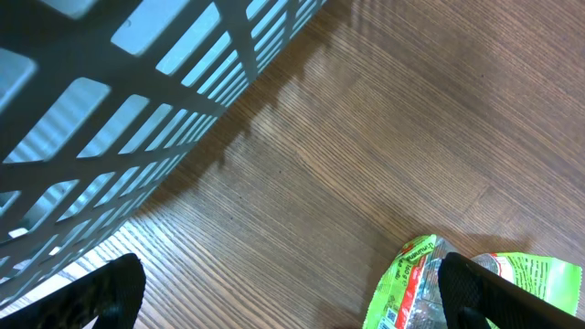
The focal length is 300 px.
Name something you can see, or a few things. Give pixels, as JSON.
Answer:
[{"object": "basket", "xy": [137, 91]}]

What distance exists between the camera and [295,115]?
0.284 metres

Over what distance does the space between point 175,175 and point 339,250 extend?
17.5cm

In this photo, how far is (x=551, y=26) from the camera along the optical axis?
0.281 metres

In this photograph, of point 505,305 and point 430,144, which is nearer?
point 505,305

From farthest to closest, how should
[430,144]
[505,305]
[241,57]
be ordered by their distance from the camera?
[430,144] > [241,57] > [505,305]

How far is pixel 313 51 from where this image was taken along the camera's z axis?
0.927 ft

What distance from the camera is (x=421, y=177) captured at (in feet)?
0.937

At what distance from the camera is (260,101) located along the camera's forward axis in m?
0.284

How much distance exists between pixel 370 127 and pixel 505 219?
6.30 inches

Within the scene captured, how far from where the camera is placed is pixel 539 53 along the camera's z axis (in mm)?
281

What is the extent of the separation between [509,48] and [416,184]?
15.7 centimetres

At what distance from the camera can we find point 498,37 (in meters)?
0.281

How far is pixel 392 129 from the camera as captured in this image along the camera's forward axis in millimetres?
284

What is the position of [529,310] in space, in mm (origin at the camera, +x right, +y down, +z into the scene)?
(49, 30, 61)

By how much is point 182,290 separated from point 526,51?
406 mm

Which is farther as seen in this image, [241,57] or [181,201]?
[181,201]

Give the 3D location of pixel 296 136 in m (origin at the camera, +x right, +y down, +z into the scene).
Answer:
(0.003, -0.027, 0.285)
